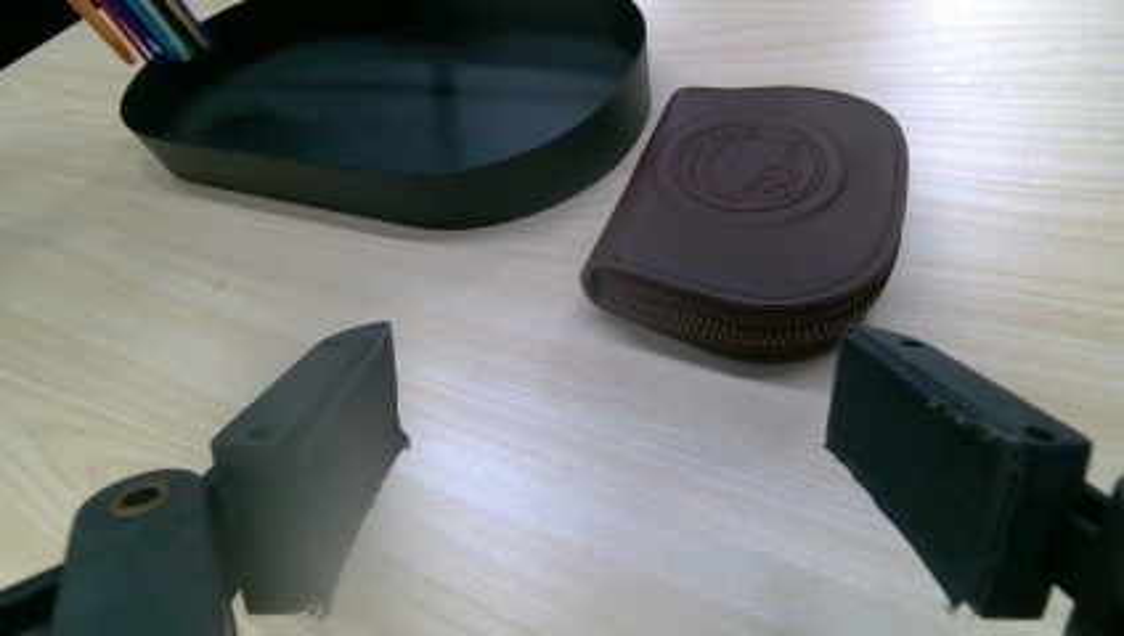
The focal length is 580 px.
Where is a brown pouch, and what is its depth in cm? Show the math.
Position in the image: (743, 258)
Edges: (637, 170), (891, 264)
Size in pixels = √((891 - 637)² + (264 - 170)²) = 271 px
True size ≈ 8.3 cm
Depth = focal length × true size / size in pixels = 580 × 8.3 / 271 = 17.8 cm
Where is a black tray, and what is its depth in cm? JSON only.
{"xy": [428, 112], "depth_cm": 29.1}
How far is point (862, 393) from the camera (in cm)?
8.9
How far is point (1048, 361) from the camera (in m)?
0.16
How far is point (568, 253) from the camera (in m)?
0.22
